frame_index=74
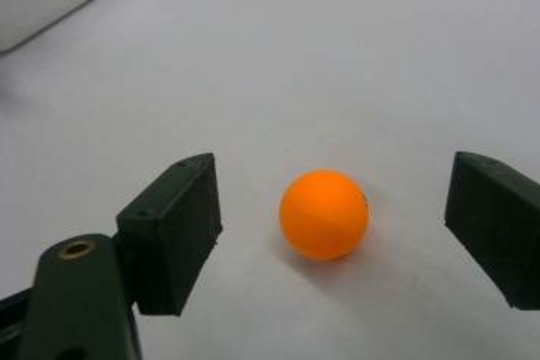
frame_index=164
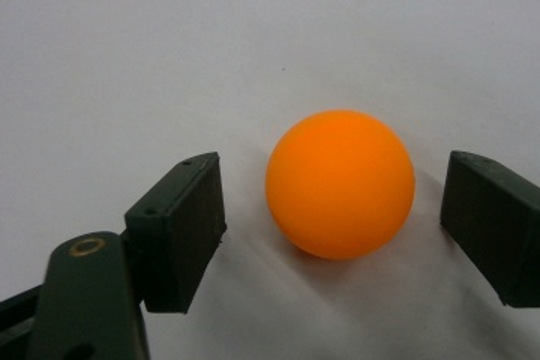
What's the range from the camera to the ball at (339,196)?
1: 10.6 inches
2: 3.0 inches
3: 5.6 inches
2: 3.0 inches
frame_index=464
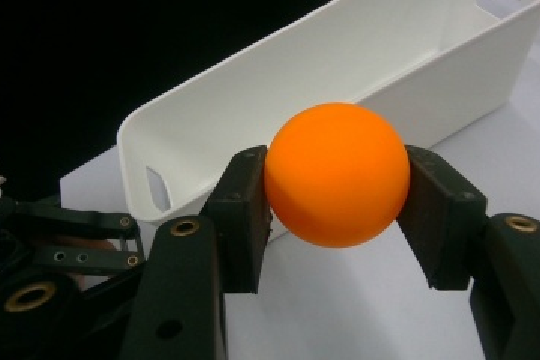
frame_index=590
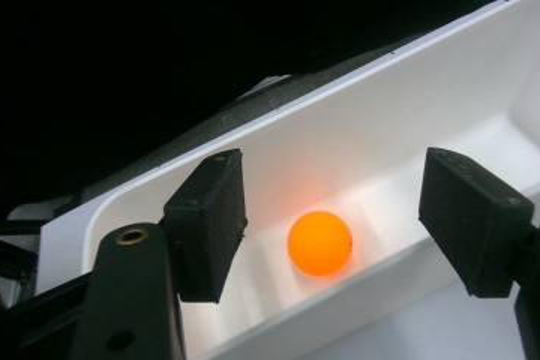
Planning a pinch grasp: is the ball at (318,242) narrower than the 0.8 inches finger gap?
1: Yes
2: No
2: No
